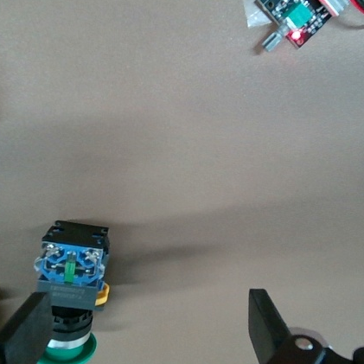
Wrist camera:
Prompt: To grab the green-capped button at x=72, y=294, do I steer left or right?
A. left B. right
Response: A. left

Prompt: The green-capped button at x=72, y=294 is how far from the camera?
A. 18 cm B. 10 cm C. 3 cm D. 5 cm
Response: A. 18 cm

